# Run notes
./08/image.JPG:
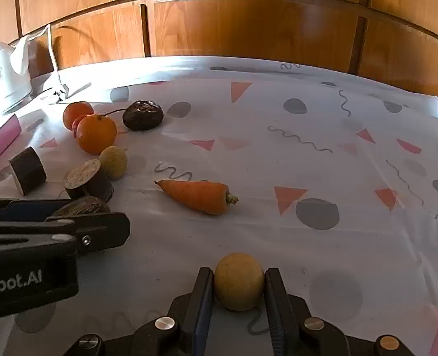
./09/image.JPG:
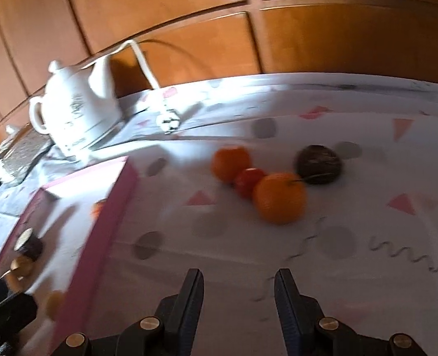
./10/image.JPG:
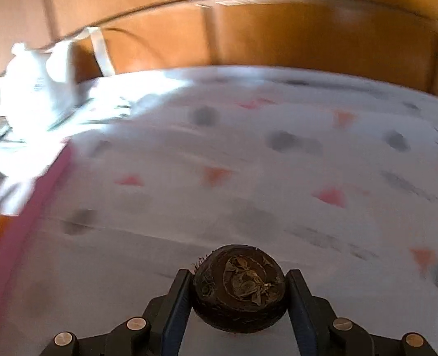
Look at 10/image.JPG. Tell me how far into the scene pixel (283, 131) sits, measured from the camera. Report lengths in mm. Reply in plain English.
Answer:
Seen from the camera, pixel (283, 131) lies at a depth of 267 millimetres.
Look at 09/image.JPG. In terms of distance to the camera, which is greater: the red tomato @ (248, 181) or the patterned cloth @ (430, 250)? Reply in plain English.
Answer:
Between the red tomato @ (248, 181) and the patterned cloth @ (430, 250), the object deeper in the scene is the red tomato.
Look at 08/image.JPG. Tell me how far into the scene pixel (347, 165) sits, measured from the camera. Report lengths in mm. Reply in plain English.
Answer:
Pixel (347, 165) has a depth from the camera of 205 millimetres.
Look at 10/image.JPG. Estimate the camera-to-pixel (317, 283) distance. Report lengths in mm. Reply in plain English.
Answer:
In camera coordinates, pixel (317, 283) has a depth of 139 millimetres.
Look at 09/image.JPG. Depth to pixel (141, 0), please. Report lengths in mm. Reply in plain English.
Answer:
The estimated depth of pixel (141, 0) from the camera is 375 millimetres.
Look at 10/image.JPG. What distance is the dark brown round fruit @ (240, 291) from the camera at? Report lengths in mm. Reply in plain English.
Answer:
The z-distance from the camera to the dark brown round fruit @ (240, 291) is 97 millimetres.
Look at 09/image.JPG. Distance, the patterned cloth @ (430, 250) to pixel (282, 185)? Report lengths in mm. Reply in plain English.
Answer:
The direct distance between the patterned cloth @ (430, 250) and pixel (282, 185) works out to 128 millimetres.
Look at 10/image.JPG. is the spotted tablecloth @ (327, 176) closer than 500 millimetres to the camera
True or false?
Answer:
true
